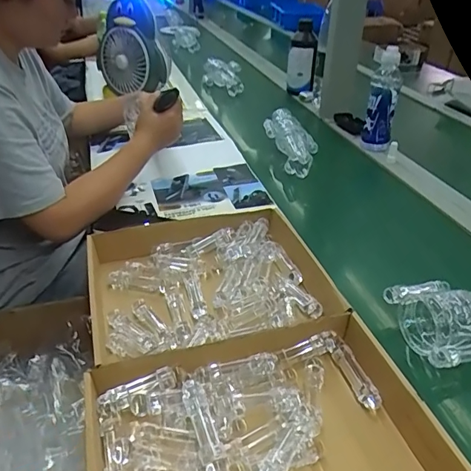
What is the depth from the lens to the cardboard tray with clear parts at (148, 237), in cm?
64.4
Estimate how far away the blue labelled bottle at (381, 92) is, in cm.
108.9
